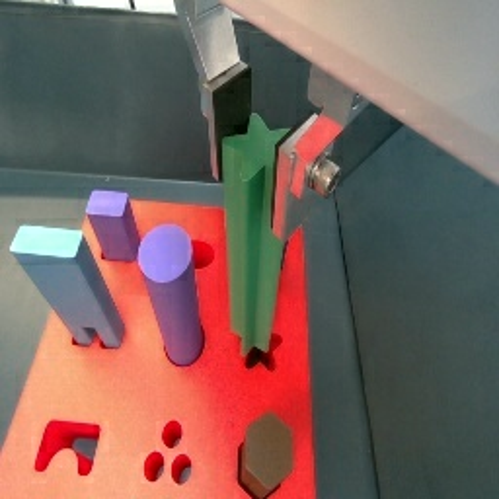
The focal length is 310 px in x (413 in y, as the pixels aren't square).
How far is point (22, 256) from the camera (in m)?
0.180
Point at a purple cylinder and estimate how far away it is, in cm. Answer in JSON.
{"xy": [164, 256], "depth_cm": 18.2}
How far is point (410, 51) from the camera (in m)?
0.062
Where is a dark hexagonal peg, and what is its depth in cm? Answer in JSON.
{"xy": [266, 459], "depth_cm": 18.2}
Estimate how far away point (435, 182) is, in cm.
31.3
